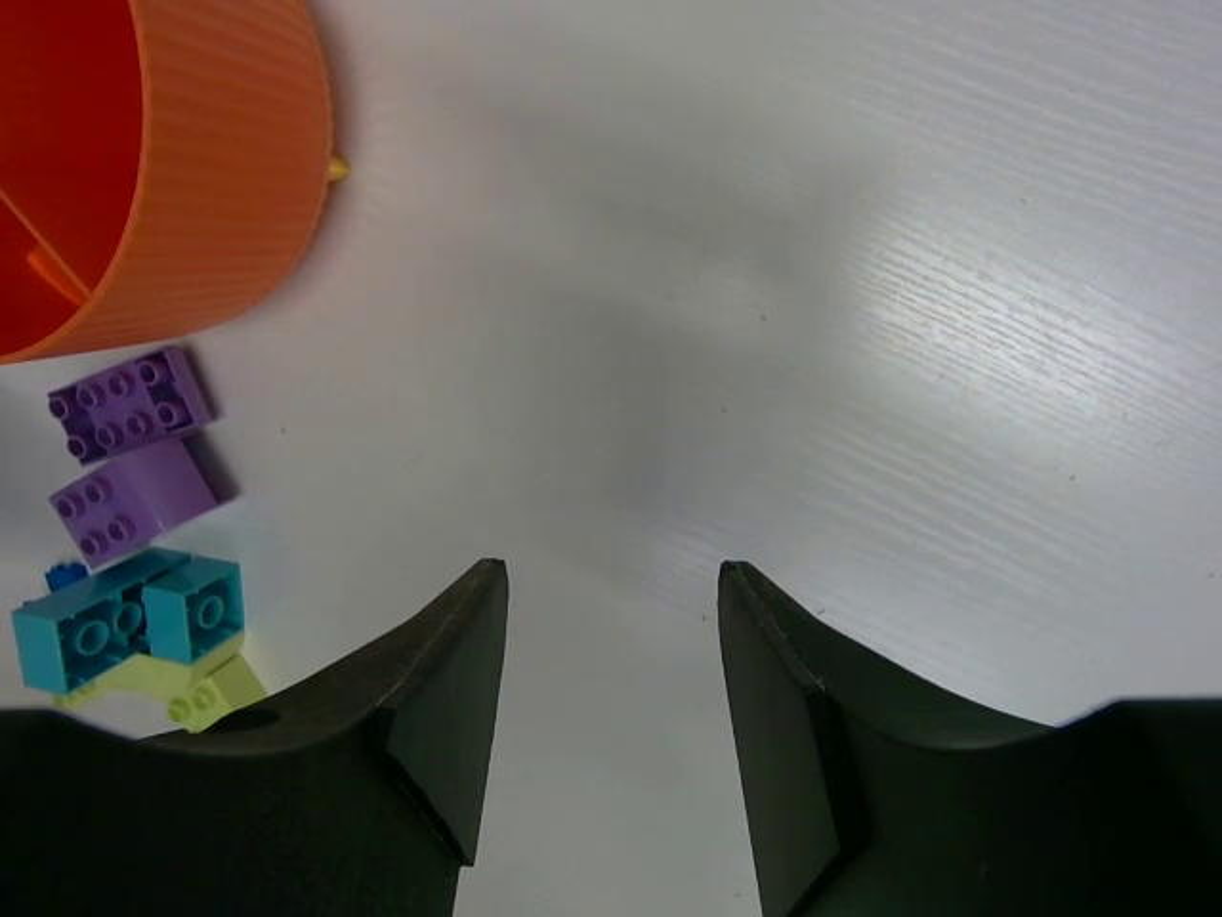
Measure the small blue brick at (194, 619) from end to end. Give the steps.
True size: about 3.9 cm
Opposite edges: (190, 562), (198, 657)
Size in the image = sqrt((198 - 190)^2 + (657 - 562)^2) = 95 px
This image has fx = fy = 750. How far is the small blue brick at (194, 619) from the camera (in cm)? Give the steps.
Depth = focal length * true size / size in the image = 750 * 3.9 / 95 = 30.8 cm
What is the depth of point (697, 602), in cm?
27.0
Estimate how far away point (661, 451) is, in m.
0.258
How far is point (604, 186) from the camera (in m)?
0.238
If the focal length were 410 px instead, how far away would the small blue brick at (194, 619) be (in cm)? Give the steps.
Depth = focal length * true size / size in the image = 410 * 3.9 / 95 = 16.8 cm
